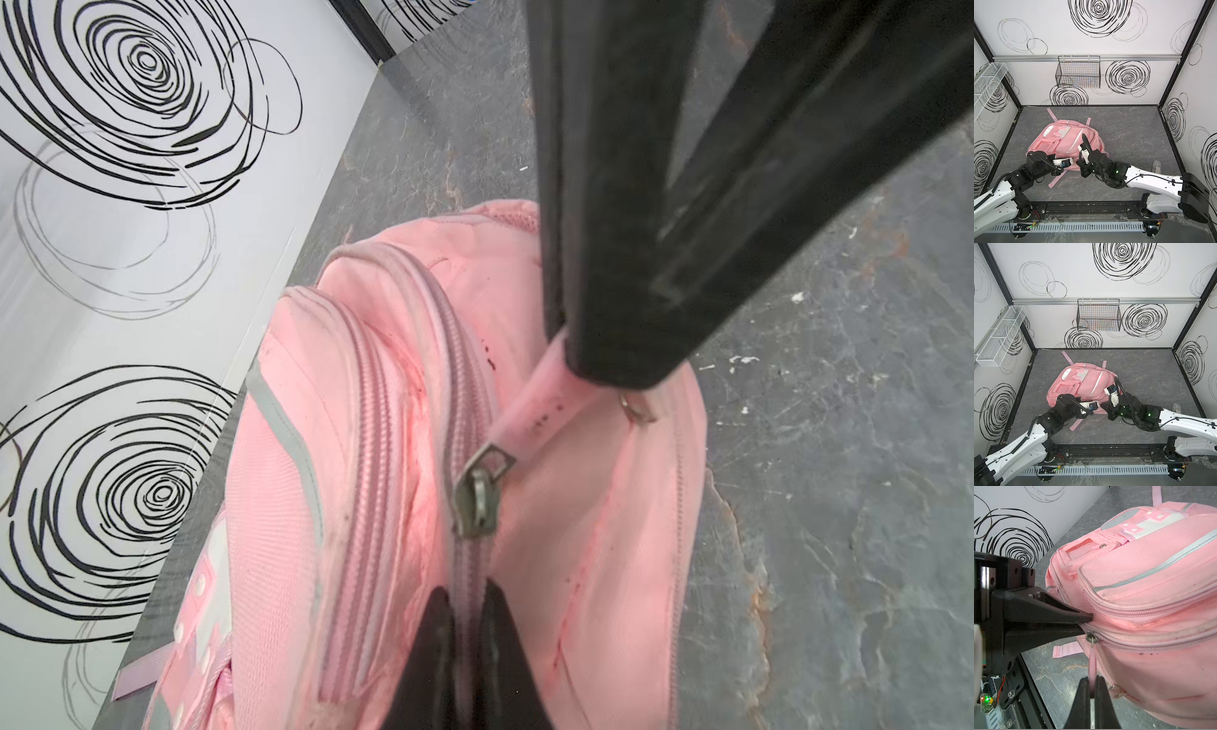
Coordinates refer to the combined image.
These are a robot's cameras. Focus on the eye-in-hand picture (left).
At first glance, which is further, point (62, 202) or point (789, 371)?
point (62, 202)

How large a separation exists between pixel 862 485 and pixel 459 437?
0.191 meters

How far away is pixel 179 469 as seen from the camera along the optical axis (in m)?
0.524

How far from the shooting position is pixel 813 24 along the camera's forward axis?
0.060 m

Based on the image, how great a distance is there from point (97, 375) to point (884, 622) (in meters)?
0.690

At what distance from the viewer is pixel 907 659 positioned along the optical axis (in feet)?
0.510

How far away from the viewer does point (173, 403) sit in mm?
520

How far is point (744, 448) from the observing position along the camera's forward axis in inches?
8.17

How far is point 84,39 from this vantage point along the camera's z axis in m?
0.447

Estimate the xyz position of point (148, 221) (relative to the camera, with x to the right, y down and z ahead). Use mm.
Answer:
(-430, -170, 496)

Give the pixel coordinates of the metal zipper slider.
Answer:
[479, 499]

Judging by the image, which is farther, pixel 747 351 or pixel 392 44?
pixel 392 44

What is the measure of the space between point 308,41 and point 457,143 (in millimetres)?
402

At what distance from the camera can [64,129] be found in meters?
0.436

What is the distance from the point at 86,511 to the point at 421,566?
1.931ft

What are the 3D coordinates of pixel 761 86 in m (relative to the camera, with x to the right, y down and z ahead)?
(0.041, -0.039, 0.063)

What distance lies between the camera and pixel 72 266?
443mm

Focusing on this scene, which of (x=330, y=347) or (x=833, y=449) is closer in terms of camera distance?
(x=330, y=347)
